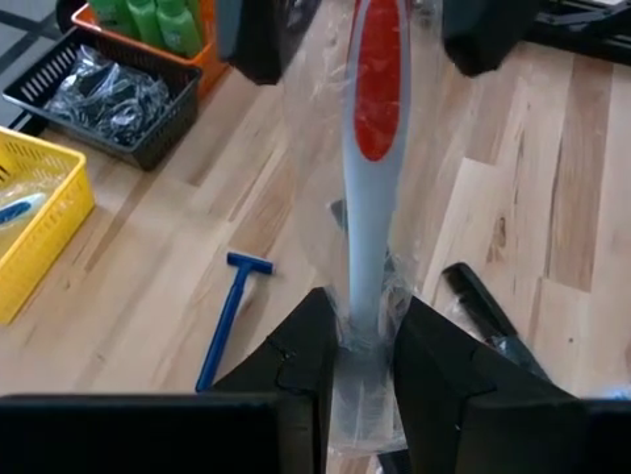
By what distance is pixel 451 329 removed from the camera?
0.264 ft

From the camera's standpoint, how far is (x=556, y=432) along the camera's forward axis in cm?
3.9

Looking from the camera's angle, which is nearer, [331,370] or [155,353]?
[331,370]

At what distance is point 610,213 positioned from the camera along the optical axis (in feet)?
1.275

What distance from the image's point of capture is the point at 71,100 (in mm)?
402

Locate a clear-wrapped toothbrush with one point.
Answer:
[373,145]

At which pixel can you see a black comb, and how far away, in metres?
(484, 303), 0.340 metres

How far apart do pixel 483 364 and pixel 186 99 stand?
0.395 metres

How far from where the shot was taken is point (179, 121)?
0.414 meters

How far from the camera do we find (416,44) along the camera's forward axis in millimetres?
79

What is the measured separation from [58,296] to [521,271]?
1.276 feet

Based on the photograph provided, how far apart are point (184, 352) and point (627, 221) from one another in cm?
40.6

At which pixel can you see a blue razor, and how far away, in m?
(226, 316), 0.332 m

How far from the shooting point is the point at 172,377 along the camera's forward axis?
321 millimetres

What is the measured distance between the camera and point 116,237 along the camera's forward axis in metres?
0.378

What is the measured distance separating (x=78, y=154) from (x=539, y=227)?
0.404 m

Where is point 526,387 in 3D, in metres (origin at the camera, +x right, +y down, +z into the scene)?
(0.030, 0.022, 0.060)

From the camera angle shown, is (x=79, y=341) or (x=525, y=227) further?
(x=525, y=227)

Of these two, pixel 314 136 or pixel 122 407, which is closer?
pixel 122 407

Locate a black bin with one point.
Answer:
(113, 98)

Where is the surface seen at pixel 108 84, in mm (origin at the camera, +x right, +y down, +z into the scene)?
(-200, -147, 412)
